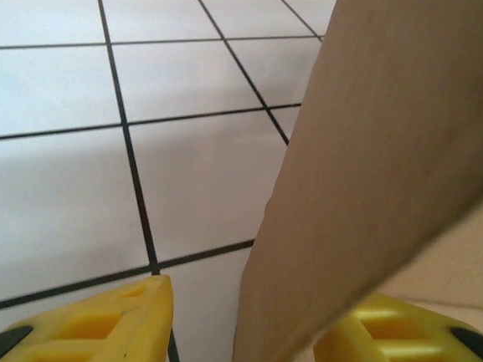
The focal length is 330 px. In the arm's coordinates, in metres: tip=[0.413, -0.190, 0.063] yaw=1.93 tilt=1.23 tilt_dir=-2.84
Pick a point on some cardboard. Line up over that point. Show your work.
Cardboard: at (396, 151)
Spot straight below the gripper: (218, 349)
Gap right in the picture ≈ 0.013 m
Gap up in the picture ≈ -0.004 m
Picture right, in the arm's axes = (cos(yaw), sin(yaw)) = (cos(1.93), sin(1.93)) = (-0.352, 0.936)
Picture up, in the arm's axes = (-sin(yaw), cos(yaw)) = (-0.936, -0.352)
Move = gap right · picture right + gap up · picture up = 0.013 · (-0.352, 0.936) + (-0.004) · (-0.936, -0.352) = (-0.001, 0.014) m
New position = tip + move = (0.413, -0.190) + (-0.001, 0.014) = (0.412, -0.176) m
Length of the move = √((-0.001)² + 0.014²) = 0.014 m
Already lined up (within 0.02 m)? 0.014 < 0.02, so yes
